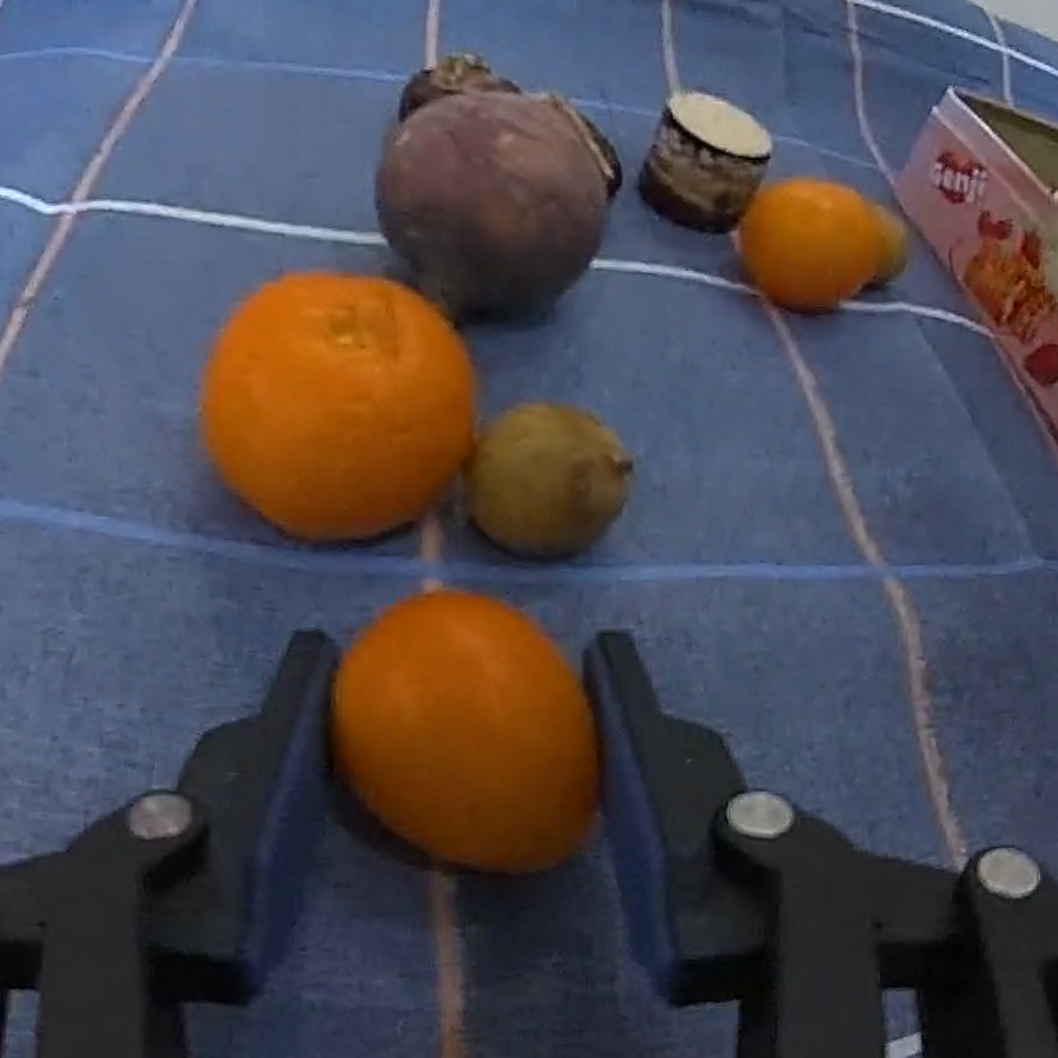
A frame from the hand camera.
Operator: Looking from the bottom of the picture upward, is the small orange at (x=464, y=731) seen earlier than the purple root at (x=491, y=207)?
Robot: Yes.
Operator: Trimming the image upward from its lower edge, which of the purple root at (x=491, y=207) or the brown-green fruit at (x=547, y=479) is the first to be trimmed off?
Robot: The brown-green fruit.
Operator: If air were blown at the box at (x=1055, y=326) from the photo's middle outward, which way would the box at (x=1055, y=326) be pushed, left or right?
Robot: Right.
Operator: A robot ignoring depth compares the image sizes of the small orange at (x=464, y=731) and the purple root at (x=491, y=207). Would it overestimate or underestimate the true size of the small orange at (x=464, y=731) relative to the purple root at (x=491, y=207)?
Robot: Overestimate.
Operator: If a portrait-mode effect kept the foreground crisp and blurred the background, which of the purple root at (x=491, y=207) or the small orange at (x=464, y=731) would end up blurrier?
Robot: The purple root.
